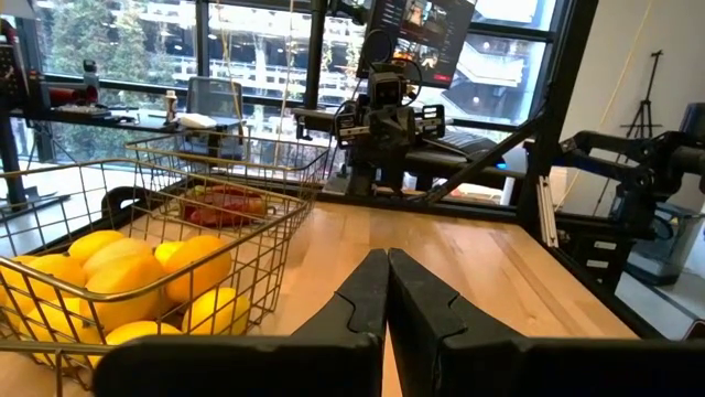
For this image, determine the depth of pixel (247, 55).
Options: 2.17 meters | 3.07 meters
3.07 meters
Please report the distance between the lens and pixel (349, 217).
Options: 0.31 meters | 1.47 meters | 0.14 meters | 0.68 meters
0.68 meters
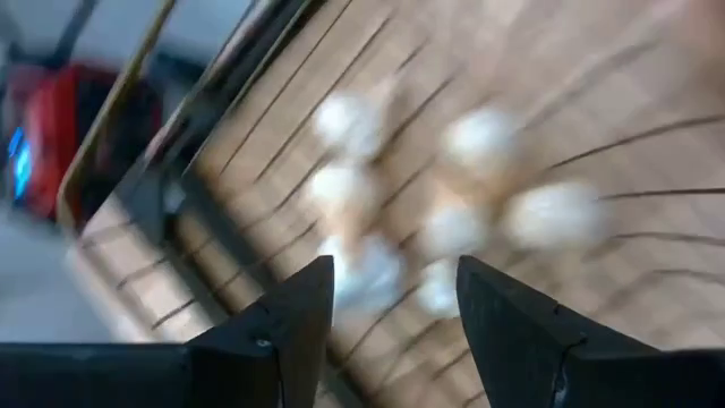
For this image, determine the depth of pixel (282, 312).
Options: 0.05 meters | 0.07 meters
0.07 meters
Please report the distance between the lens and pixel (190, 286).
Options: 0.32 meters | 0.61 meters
0.32 meters
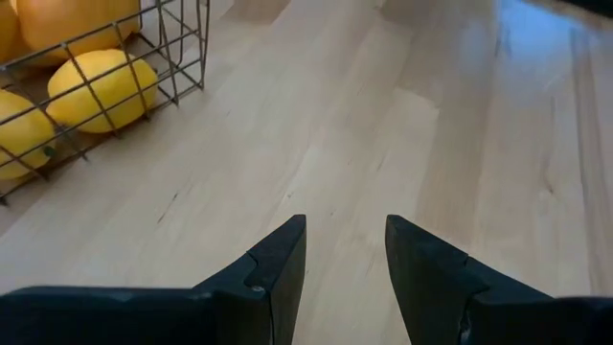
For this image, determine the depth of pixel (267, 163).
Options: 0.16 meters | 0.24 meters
0.24 meters
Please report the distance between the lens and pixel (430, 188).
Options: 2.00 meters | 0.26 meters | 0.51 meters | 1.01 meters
0.26 meters
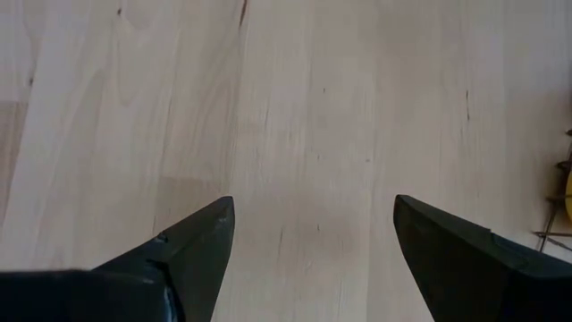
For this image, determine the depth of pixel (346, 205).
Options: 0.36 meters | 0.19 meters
0.19 meters
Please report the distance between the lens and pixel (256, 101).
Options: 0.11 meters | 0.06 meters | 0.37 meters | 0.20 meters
0.20 meters
